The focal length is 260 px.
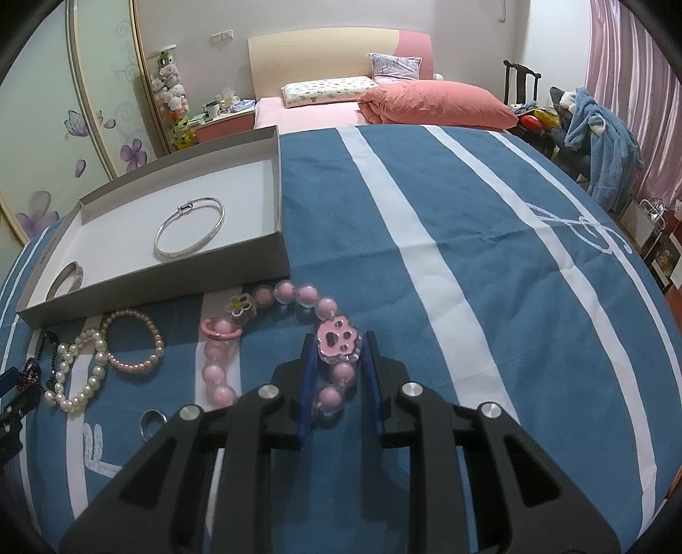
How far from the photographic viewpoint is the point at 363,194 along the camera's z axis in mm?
217

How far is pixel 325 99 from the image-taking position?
4.650 ft

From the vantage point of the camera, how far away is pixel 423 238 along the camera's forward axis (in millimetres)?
179

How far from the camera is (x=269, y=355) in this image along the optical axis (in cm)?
12.8

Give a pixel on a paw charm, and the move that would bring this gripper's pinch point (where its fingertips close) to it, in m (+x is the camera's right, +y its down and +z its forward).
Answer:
(338, 338), offset (-0.002, -0.008, -0.008)

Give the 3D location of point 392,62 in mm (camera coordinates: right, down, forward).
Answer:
(414, -1687, 1502)

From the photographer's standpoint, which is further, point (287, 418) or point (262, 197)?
point (262, 197)

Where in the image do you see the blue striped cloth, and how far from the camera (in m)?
(469, 239), 0.177 m

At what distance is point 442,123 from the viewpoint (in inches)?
36.62

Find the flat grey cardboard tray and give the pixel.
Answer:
(275, 200)

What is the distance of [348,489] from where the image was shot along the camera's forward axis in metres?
0.085

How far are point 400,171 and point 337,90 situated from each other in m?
1.619

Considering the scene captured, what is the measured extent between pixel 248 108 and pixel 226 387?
1.999 meters

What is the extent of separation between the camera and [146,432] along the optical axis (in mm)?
95

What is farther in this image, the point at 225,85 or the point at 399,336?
the point at 225,85

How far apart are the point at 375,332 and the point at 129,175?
0.359 m

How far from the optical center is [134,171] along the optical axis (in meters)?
0.245

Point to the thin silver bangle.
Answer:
[190, 235]

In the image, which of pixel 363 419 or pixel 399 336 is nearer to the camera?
pixel 363 419

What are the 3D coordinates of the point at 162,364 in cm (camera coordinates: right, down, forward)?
(-10.5, 5.1, 12.3)

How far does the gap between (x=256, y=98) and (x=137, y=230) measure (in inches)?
79.66
